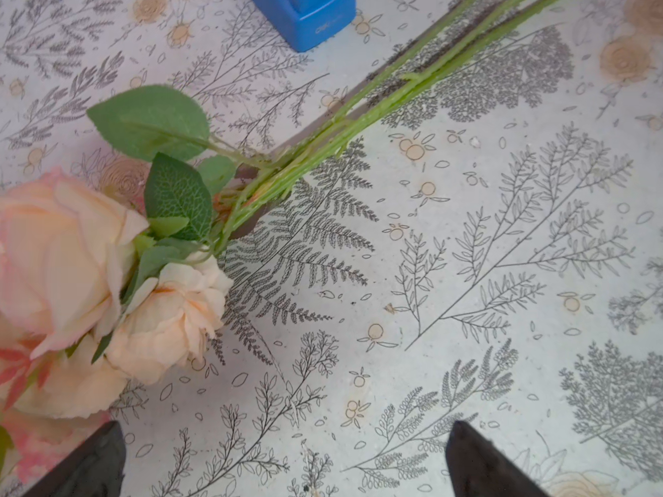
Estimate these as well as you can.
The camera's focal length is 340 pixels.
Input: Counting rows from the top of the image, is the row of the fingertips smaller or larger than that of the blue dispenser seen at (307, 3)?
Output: The row number is larger for the fingertips.
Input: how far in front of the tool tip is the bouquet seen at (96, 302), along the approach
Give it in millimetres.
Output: Still 38 mm.
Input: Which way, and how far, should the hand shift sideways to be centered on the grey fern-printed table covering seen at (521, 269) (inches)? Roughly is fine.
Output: Probably 5 in right.
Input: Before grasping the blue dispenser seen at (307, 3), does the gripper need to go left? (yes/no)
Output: no
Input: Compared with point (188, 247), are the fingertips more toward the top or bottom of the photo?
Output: The fingertips are closer to the bottom edge than point (188, 247).
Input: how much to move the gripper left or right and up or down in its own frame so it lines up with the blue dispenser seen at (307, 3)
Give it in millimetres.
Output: It's 10 mm right and 117 mm up in the gripper's frame.
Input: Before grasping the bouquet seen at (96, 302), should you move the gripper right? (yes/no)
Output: no
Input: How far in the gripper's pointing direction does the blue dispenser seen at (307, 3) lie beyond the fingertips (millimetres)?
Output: 184 mm from the fingertips.
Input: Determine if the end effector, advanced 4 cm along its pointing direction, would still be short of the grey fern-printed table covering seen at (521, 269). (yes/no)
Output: yes
